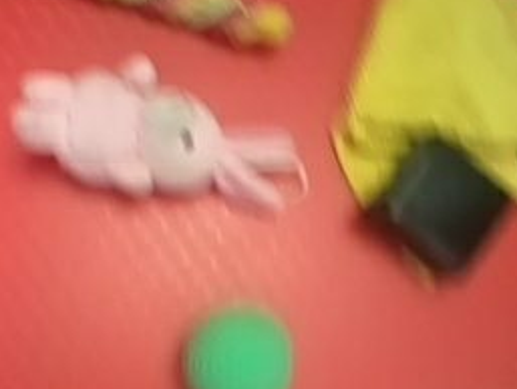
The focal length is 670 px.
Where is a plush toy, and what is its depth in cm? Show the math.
Position in the image: (135, 136)
Edges: (23, 97), (302, 167)
Span in pixels = sqrt((302 - 23)^2 + (167 - 97)^2) = 288 px
Actual span: about 11.1 cm
Depth = focal length * actual span / span in pixels = 670 * 11.1 / 288 = 25.8 cm
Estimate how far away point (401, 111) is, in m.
0.262
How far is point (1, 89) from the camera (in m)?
0.270
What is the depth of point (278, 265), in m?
0.270
